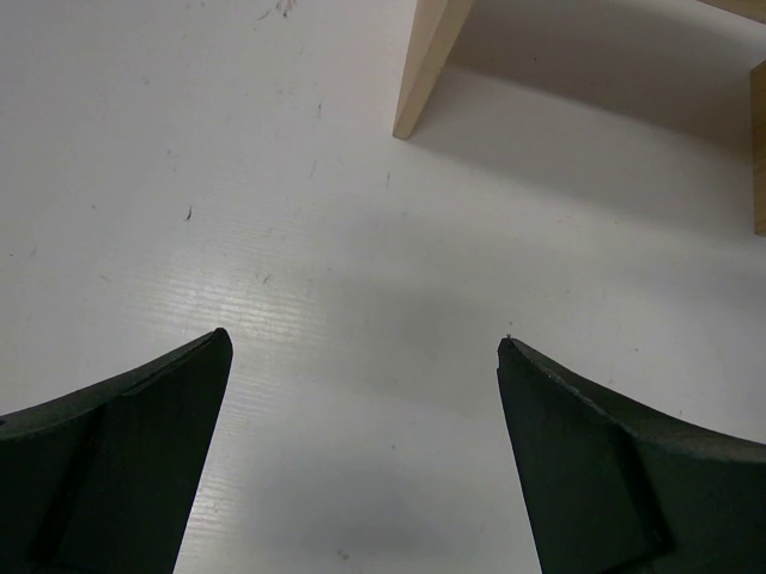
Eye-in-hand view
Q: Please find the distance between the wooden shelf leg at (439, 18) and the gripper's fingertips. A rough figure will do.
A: ~23 cm
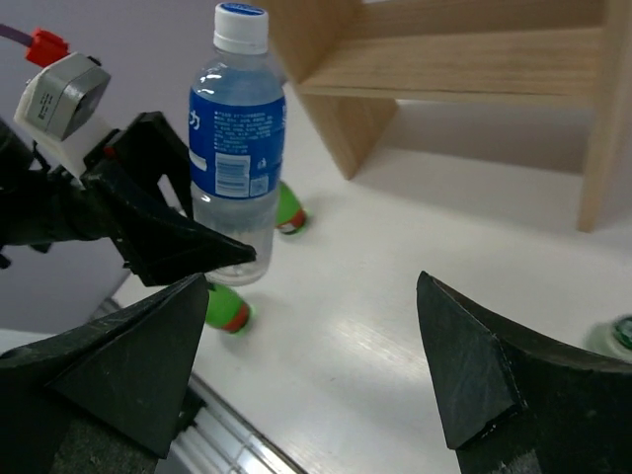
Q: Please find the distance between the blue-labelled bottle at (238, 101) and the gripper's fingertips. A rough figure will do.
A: ~13 cm
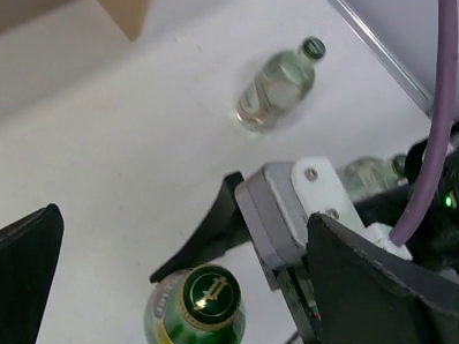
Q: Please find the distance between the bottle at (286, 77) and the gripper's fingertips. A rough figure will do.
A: ~41 cm
